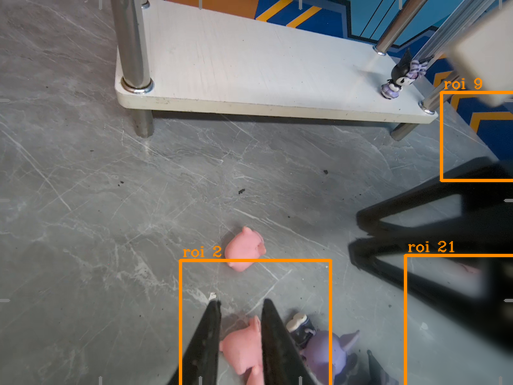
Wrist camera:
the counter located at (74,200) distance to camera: 7.9 inches
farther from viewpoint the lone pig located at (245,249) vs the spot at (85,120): the spot at (85,120)
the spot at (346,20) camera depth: 22.8 inches
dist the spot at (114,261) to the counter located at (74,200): 2.9 inches
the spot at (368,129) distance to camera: 17.0 inches
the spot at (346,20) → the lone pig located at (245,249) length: 25.6 inches
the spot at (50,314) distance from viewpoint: 6.3 inches
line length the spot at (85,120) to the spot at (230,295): 10.0 inches
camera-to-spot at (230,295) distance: 8.3 inches
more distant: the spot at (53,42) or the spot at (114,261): the spot at (53,42)
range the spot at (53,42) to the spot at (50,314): 13.5 inches
